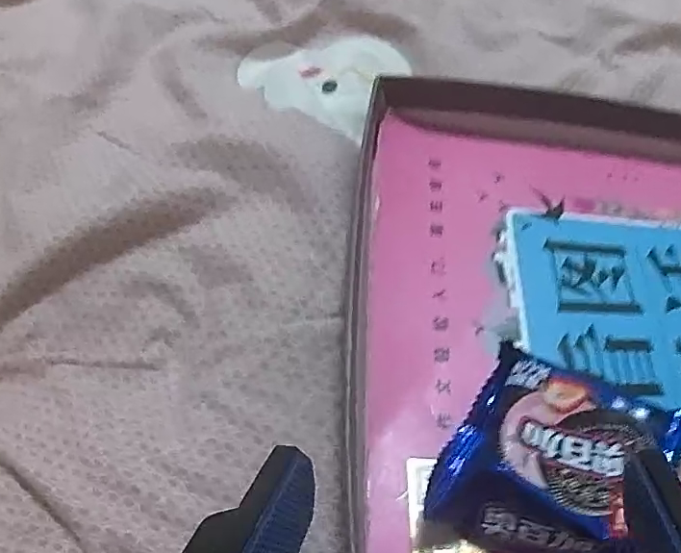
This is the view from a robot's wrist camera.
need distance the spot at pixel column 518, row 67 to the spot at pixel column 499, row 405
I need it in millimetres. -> about 227 millimetres
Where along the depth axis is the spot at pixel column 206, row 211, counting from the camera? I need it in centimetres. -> about 24.0 centimetres
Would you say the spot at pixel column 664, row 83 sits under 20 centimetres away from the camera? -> no
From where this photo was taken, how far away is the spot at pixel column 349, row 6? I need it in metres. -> about 0.325 metres
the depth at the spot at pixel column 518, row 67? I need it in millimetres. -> about 318 millimetres
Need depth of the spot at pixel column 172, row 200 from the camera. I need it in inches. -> about 9.2 inches
